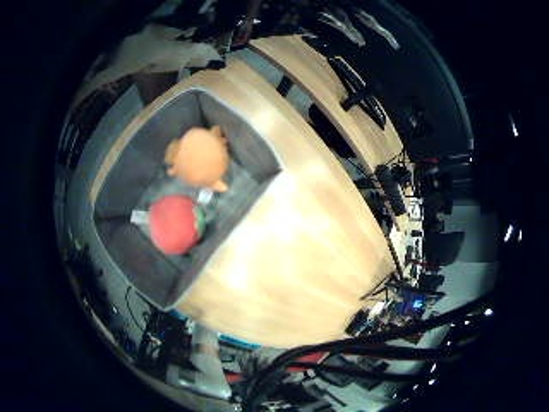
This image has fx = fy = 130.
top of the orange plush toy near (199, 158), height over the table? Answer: ~11.5 centimeters
